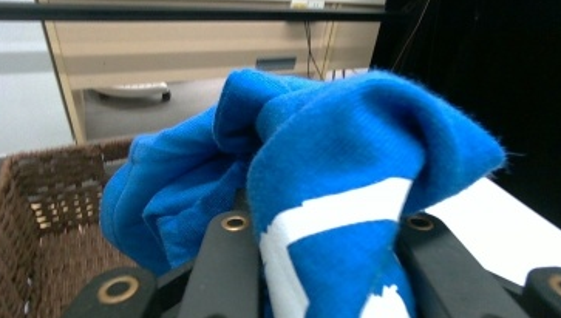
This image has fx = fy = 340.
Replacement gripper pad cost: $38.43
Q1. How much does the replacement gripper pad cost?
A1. The replacement gripper pad costs $38.43.

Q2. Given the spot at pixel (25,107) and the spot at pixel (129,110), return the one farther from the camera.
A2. The spot at pixel (129,110)

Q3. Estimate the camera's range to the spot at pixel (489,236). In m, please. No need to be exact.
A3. 0.5 m

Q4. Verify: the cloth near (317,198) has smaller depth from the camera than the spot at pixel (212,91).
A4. Yes

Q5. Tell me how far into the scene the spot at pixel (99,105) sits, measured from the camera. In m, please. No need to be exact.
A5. 1.7 m

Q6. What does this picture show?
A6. A robot gripper with dark fingers is holding a bunched-up blue fabric item with white markings, with a brown woven basket off to the left.

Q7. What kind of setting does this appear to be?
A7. It looks like an indoor room with beige cabinet-like furniture in the background.

